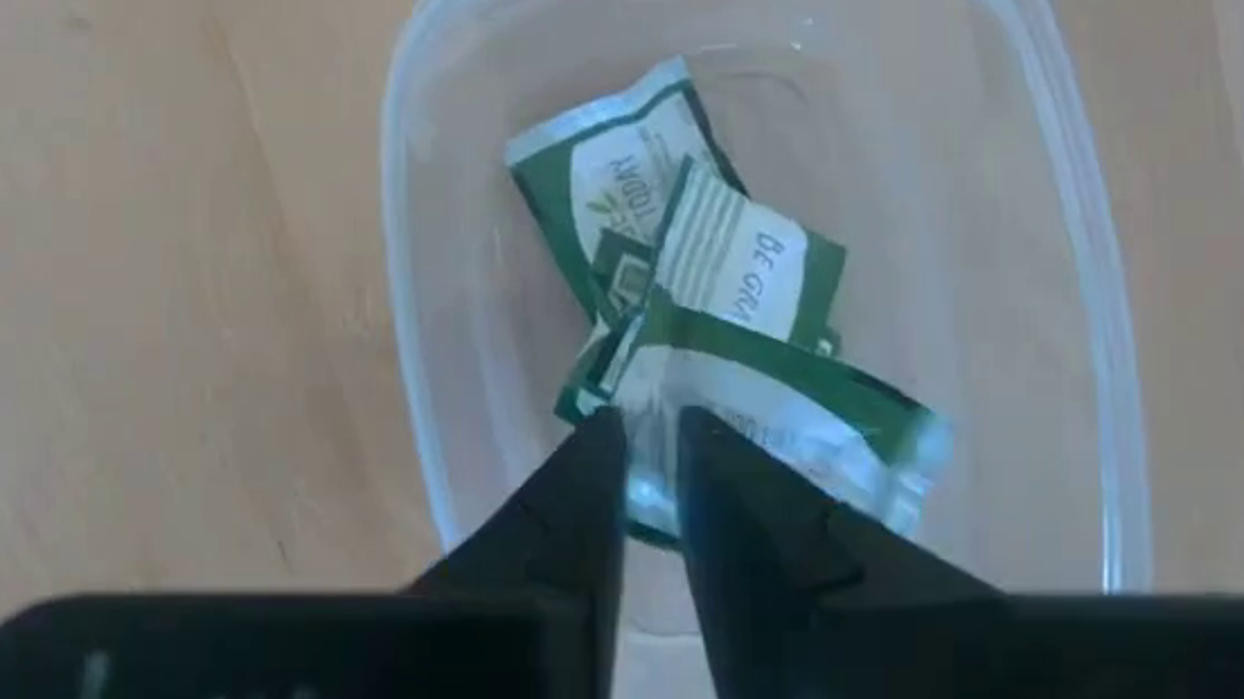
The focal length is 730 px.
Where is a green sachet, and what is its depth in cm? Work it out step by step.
Position in the image: (596, 161)
Opposite edges: (545, 238), (719, 151)
Apparent span = sqrt((719 - 545)^2 + (238 - 151)^2) = 195 px
True span ≈ 3.5 cm
Distance from the camera = focal length * true span / apparent span = 730 * 3.5 / 195 = 13.1 cm
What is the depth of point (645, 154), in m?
0.130
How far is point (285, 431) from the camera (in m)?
0.147
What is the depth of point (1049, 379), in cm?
15.0
